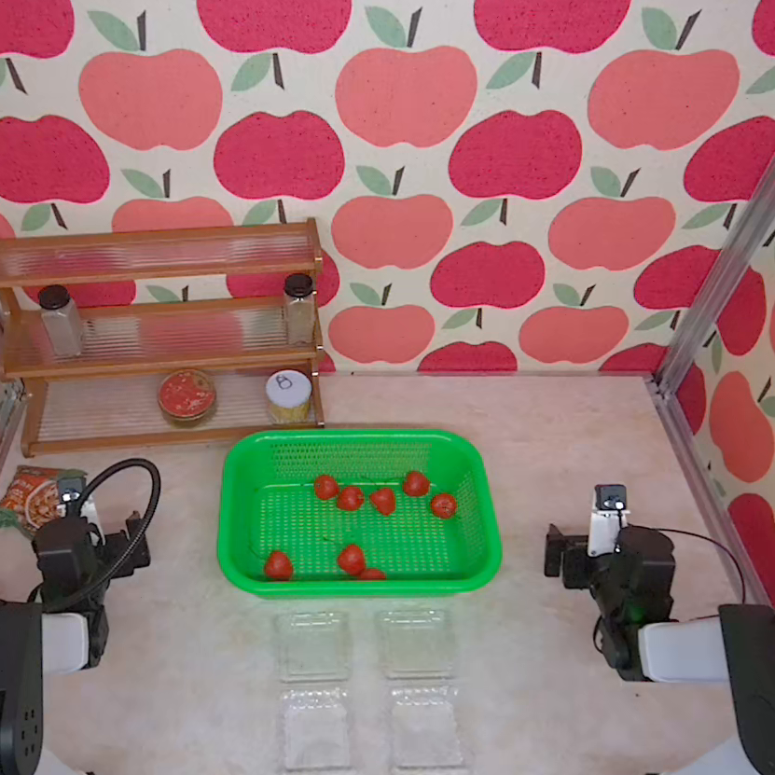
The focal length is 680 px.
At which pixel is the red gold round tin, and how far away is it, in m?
(186, 397), 1.138 m
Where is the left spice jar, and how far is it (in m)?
(57, 304), 0.984 m
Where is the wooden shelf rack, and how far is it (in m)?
(114, 339), 1.168 m
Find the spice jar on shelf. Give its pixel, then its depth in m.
(299, 298), 1.002 m
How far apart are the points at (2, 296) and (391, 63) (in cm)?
65.2
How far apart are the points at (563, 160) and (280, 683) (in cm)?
82.3
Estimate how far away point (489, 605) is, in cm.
94.8
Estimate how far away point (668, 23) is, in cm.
84.2
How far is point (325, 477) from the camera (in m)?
1.058
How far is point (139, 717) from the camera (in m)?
0.860
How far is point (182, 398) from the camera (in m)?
1.138
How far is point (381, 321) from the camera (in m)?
1.188
